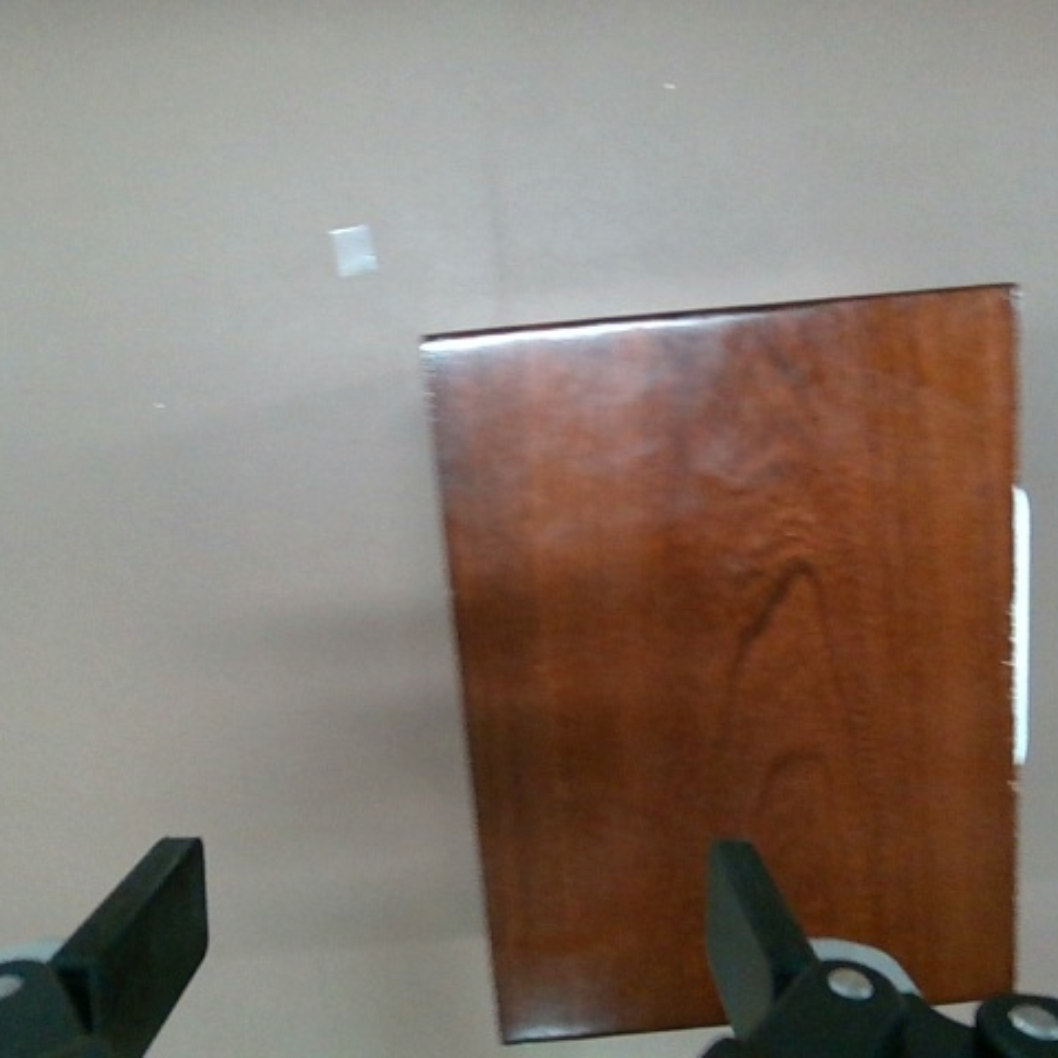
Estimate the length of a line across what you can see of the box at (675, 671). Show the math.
Real span ≈ 25.3 cm
Edge pixels: (462, 690), (1013, 641)
Apparent span = √((1013 - 462)² + (690 - 641)²) = 553 px
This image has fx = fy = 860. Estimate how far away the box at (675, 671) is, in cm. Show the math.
Depth = focal length · real span / apparent span = 860 · 25.3 / 553 = 39.3 cm
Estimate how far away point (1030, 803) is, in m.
0.621
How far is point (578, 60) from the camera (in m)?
0.543
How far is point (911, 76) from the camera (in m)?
0.547
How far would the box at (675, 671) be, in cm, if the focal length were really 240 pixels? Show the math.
Depth = focal length · real span / apparent span = 240 · 25.3 / 553 = 11.0 cm
